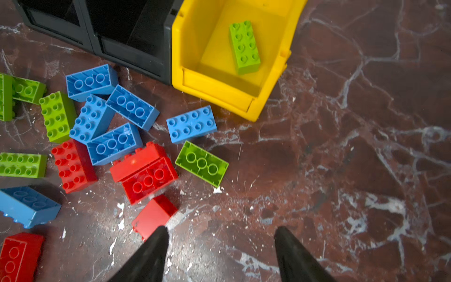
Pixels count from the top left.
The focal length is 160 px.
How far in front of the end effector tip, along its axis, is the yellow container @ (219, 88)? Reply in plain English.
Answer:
The axial distance from the jaws to the yellow container is 14.2 centimeters.
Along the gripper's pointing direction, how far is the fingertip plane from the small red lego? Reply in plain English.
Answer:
The remaining forward travel before the fingers are even with the small red lego is 7.3 centimeters.
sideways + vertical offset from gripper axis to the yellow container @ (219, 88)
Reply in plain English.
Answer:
Aligning the claw with the yellow container @ (219, 88) in gripper coordinates takes 0.3 centimeters left and 5.5 centimeters up.
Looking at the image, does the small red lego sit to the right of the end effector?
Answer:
No.
